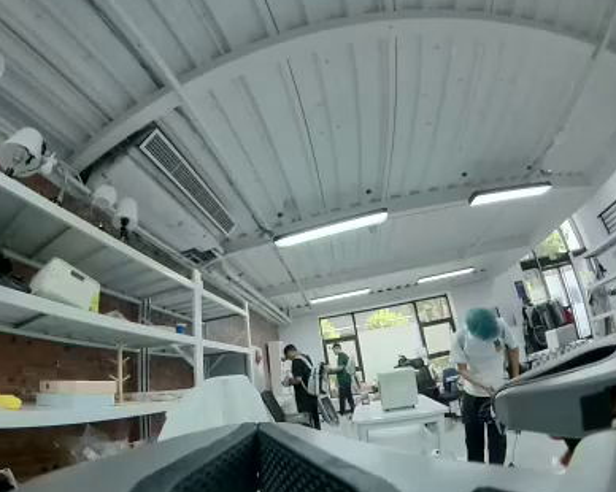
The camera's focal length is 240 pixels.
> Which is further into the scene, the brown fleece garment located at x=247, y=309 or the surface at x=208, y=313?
brown fleece garment not visible
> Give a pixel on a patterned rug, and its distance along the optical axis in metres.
patterned rug not visible
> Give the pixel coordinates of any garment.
x=207, y=402
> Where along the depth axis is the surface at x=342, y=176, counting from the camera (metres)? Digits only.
2.45
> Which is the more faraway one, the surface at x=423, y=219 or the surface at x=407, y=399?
surface at x=423, y=219
